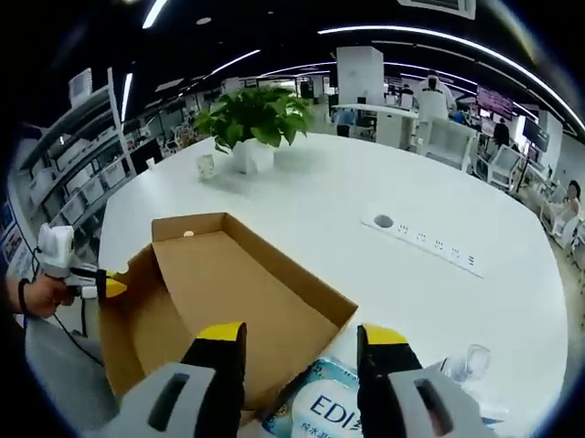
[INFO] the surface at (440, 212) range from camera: 39.2 centimetres
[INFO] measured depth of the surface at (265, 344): 16.5 centimetres
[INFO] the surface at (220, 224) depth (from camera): 35.9 centimetres
